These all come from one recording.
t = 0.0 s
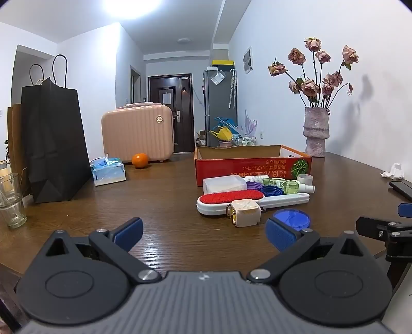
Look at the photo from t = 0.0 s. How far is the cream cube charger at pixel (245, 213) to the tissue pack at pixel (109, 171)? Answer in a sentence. A straight line from the cream cube charger at pixel (245, 213) to the tissue pack at pixel (109, 171) would be 419mm long.
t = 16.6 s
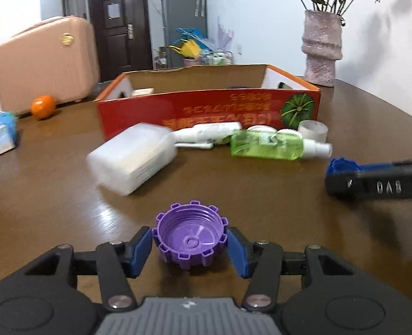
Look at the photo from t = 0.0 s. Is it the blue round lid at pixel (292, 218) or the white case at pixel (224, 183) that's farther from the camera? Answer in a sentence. Of the blue round lid at pixel (292, 218) and the white case at pixel (224, 183), the more distant from the viewpoint is the white case.
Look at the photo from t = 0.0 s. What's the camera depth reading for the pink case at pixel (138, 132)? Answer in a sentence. The pink case at pixel (138, 132) lies at roughly 730mm from the camera.
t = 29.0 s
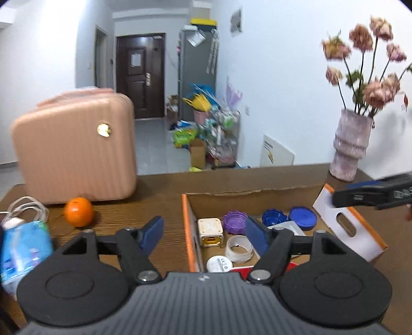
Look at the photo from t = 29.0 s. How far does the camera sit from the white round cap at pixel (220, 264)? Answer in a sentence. Along the camera's viewing axis, the white round cap at pixel (220, 264) is 272mm out.
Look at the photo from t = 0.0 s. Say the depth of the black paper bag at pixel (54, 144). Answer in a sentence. From the lens, the black paper bag at pixel (54, 144) is about 366mm away.
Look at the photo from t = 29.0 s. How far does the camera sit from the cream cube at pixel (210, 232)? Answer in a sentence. In camera coordinates, the cream cube at pixel (210, 232) has a depth of 308mm.
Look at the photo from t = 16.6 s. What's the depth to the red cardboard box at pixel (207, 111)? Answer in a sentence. The scene depth at the red cardboard box at pixel (207, 111) is 312mm.
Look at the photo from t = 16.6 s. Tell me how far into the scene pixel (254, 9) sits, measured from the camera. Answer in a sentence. The distance between the lens and pixel (254, 9) is 1405mm.
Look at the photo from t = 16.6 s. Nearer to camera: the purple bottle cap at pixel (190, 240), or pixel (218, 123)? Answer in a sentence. Of the purple bottle cap at pixel (190, 240) and pixel (218, 123), the lower depth value goes to the purple bottle cap at pixel (190, 240).
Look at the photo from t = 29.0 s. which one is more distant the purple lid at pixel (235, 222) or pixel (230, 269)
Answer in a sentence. Between the purple lid at pixel (235, 222) and pixel (230, 269), the object deeper in the scene is the purple lid at pixel (235, 222).
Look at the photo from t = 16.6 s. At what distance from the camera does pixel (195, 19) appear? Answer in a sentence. Pixel (195, 19) lies at roughly 2626mm from the camera.
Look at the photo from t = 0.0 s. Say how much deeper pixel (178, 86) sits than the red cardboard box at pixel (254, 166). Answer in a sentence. From the camera, pixel (178, 86) is more distant than the red cardboard box at pixel (254, 166) by 4127mm.
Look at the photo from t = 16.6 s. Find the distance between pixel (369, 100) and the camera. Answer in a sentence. From where the picture was taken, pixel (369, 100) is about 561mm away.
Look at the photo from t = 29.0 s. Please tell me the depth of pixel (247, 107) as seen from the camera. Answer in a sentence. Pixel (247, 107) sits 1789mm from the camera.
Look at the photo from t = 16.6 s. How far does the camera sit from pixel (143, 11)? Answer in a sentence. In camera coordinates, pixel (143, 11) has a depth of 3724mm.
